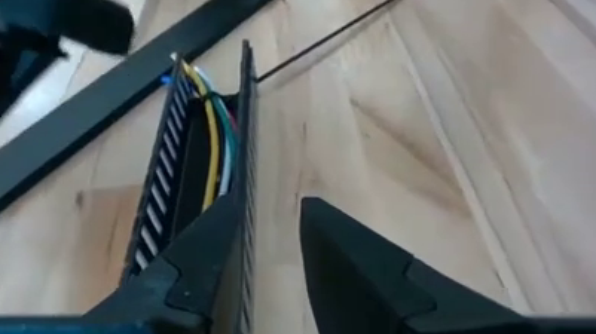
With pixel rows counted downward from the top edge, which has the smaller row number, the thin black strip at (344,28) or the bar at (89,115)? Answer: the thin black strip
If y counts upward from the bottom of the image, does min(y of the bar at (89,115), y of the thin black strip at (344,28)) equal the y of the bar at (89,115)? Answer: yes
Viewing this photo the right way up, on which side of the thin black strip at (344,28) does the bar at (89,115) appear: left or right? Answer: left
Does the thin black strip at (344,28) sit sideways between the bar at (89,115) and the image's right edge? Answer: yes
